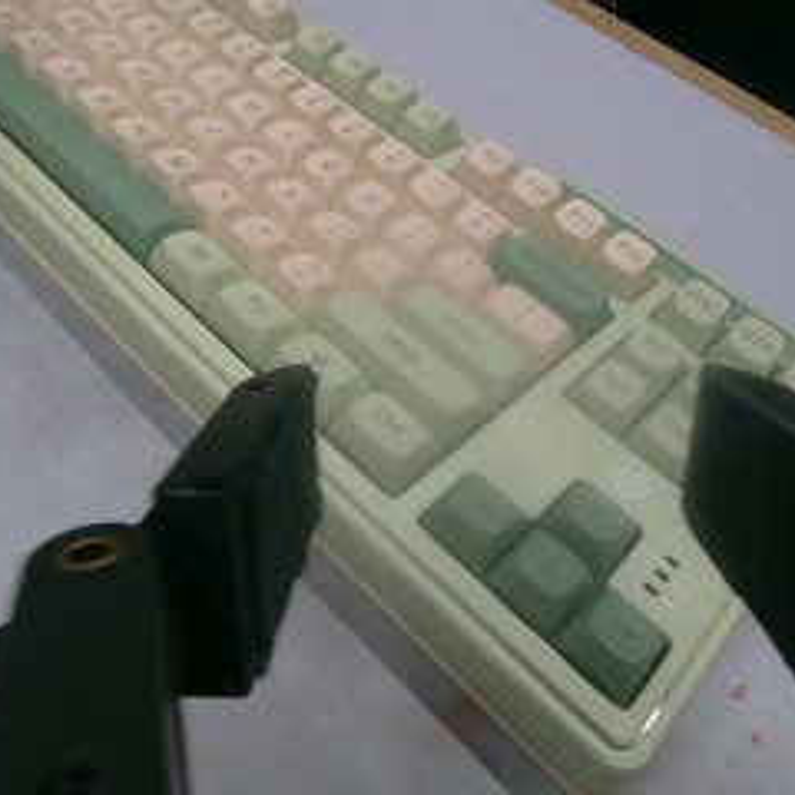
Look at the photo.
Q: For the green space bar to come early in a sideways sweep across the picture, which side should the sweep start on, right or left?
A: Left.
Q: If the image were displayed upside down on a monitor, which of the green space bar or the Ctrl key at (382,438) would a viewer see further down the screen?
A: The green space bar.
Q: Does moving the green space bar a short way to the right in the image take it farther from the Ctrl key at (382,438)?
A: No.
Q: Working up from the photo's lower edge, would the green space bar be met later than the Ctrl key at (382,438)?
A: Yes.
